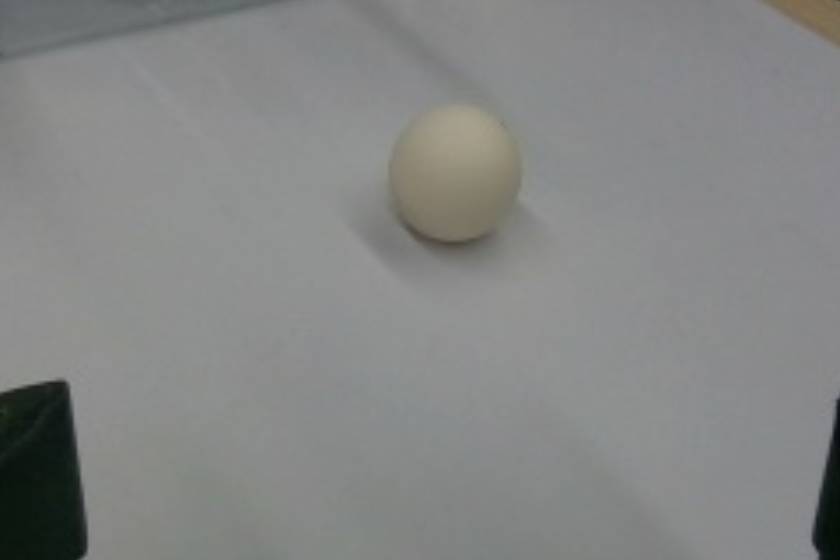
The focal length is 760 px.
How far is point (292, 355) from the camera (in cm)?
20.4
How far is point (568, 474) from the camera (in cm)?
19.2
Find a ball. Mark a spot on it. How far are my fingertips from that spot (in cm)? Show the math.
Where the fingertips would meet: pixel (443, 407), depth ≈ 11.2 cm
Ball: pixel (453, 169), depth ≈ 21.3 cm
Ahead = object depth - fingertip depth = 21.3 - 11.2 = 10.1 cm
Right of the fingertips ≈ 1.1 cm
Down from the fingertips ≈ -6.1 cm
Straight-line distance = √(ahead² + right² + down²) = √(10.1² + 1.1² + (-6.1)²) = 11.9 cm
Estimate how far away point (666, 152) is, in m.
0.282
